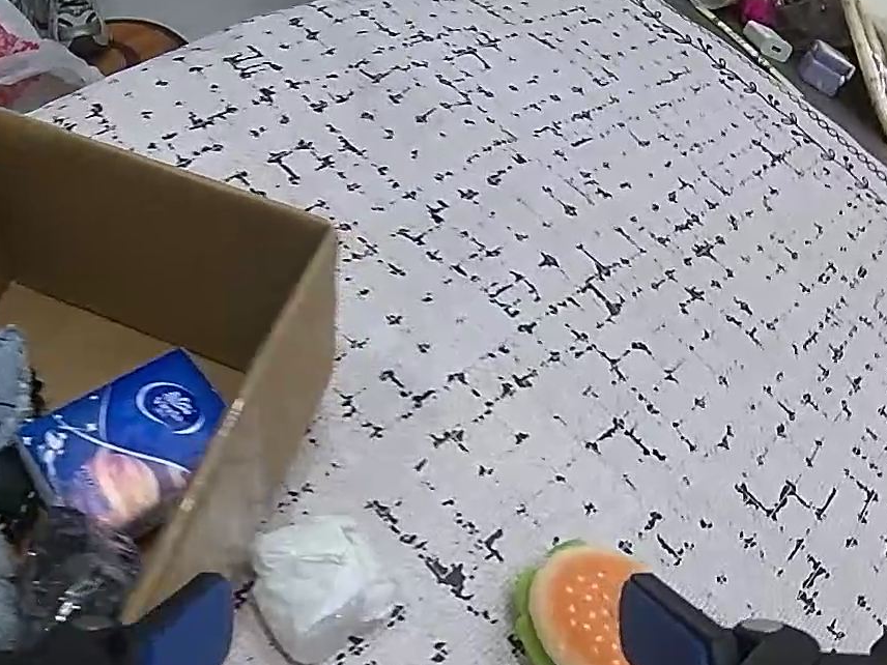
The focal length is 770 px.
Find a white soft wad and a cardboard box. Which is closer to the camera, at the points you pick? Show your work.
White soft wad: at (324, 587), depth: about 24.3 cm
Cardboard box: at (293, 323), depth: about 21.7 cm
Compare the depths: 21.7 < 24.3
Closer to the camera: cardboard box
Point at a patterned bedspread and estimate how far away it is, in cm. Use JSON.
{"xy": [646, 251], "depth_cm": 41.0}
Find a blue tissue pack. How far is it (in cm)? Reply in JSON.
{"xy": [127, 427], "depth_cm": 25.0}
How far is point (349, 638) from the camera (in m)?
0.259
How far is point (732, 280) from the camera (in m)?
0.418
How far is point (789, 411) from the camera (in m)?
0.365
